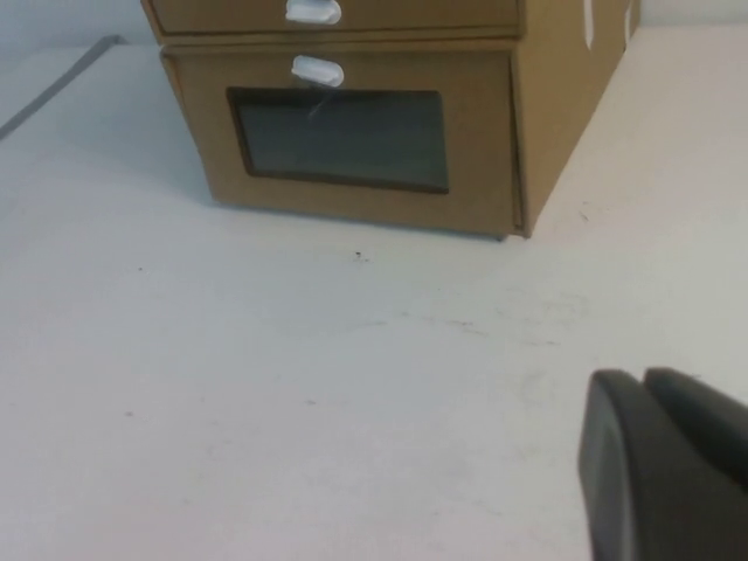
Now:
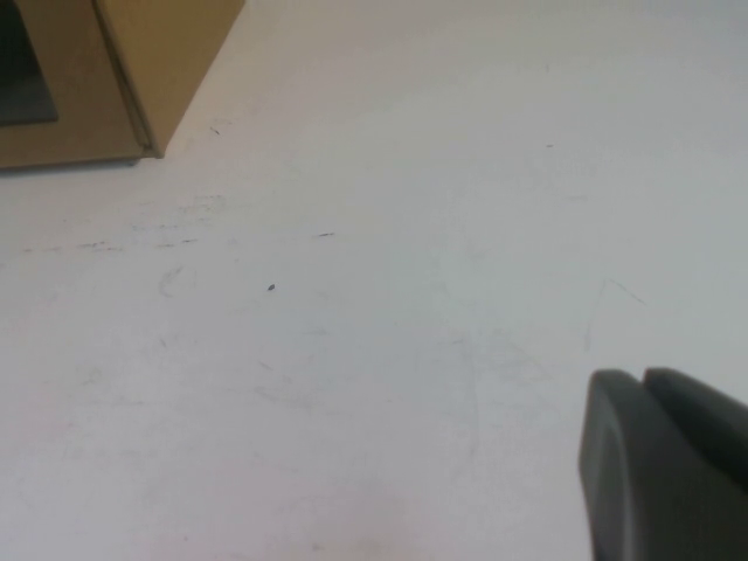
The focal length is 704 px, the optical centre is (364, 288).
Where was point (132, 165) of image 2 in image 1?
[500, 240]
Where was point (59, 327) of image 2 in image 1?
[429, 405]
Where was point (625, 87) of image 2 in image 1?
out of view
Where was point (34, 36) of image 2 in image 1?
[449, 125]
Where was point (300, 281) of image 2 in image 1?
hidden
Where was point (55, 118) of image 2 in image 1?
[446, 191]
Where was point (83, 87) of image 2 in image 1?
[478, 171]
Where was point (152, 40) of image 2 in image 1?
[547, 129]
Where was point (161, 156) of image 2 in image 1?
[529, 236]
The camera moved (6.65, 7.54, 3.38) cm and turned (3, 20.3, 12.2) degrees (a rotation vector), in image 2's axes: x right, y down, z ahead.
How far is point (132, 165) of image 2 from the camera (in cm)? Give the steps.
In image 1: (500, 240)
Lens distortion: small
Corrected for the turn = (500, 240) rotated by (-3, -20.3, -12.2) degrees = (240, 276)
Parallax in y = 276 - 165 = 111 px
Pixels from centre = 276 - 288 = -12 px
Depth = (focal length * move down - pixels from centre * move ahead) / parallax = (704 * 7.54 - (-12) * 3.38) / 111 = (5308.16 - (-40.56)) / 111 = 5348.72 / 111 = 48.2 cm
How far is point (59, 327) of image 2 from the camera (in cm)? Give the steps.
In image 1: (429, 405)
Lens distortion: small
Corrected for the turn = (429, 405) rotated by (-3, -20.3, -12.2) degrees = (205, 457)
Parallax in x = 205 - 59 = 146 px
Pixels from centre = 205 - 364 = -159 px
Depth = (focal length * move right - pixels from centre * move ahead) / parallax = (704 * 6.65 - (-159) * 3.38) / 146 = (4681.6 - (-537.42)) / 146 = 5219.02 / 146 = 35.7 cm
